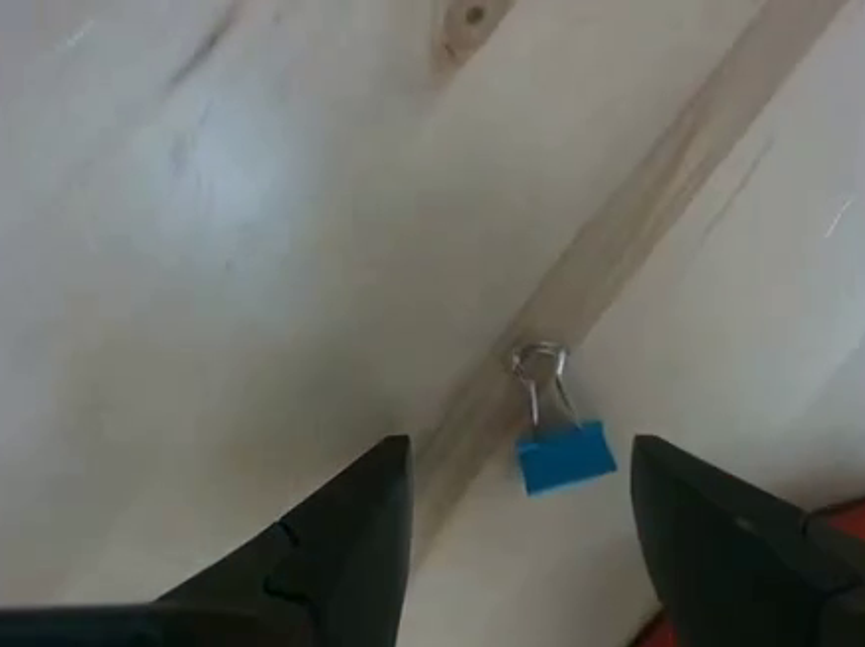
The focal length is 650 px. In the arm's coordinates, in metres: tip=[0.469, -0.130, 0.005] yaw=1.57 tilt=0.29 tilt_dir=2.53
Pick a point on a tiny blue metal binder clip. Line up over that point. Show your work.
Tiny blue metal binder clip: pixel (563, 454)
Where the gripper would land: (533, 456)
Gap right in the picture ≈ 0.005 m
Gap up in the picture ≈ 0.001 m
Picture right, in the arm's axes = (cos(yaw), sin(yaw)) = (cos(1.57), sin(1.57)) = (0.001, 1.000)
Picture up, in the arm's axes = (-sin(yaw), cos(yaw)) = (-1.000, 0.001)
Move = gap right × picture right + gap up × picture up = 0.005 × (0.001, 1.000) + 0.001 × (-1.000, 0.001) = (-0.001, 0.005) m
Goal = tip + move = (0.469, -0.130) + (-0.001, 0.005) = (0.468, -0.125) m
Distance to move = √((-0.001)² + 0.005²) = 0.005 m
Lined up already (within 0.02 m)? 0.005 < 0.02, so yes
